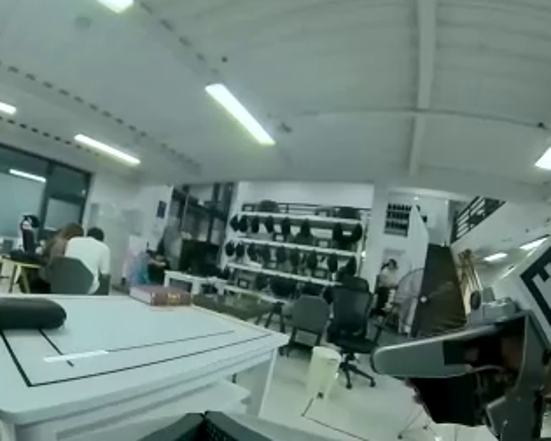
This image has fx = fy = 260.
Need depth of the point at (296, 165) from the camera.
[A] 2.14 meters [B] 4.70 meters

B

Between the point at (132, 76) and the point at (42, 364), what's the distance?
[A] 3.34 meters [B] 5.79 meters [C] 10.03 meters

A

distance from camera to the point at (132, 76)?
[A] 1.56 meters [B] 2.68 meters [C] 0.91 meters [D] 0.53 meters

B

I want the one farther from the camera, the point at (172, 144) or the point at (42, 364).
[A] the point at (42, 364) [B] the point at (172, 144)

B

Report the depth value at the point at (390, 319).
[A] 5.34 meters [B] 17.67 meters [C] 2.94 meters [D] 9.72 meters

A

Estimate the true distance between the point at (53, 368) and the point at (390, 319).
[A] 9.16 meters [B] 6.09 meters

B

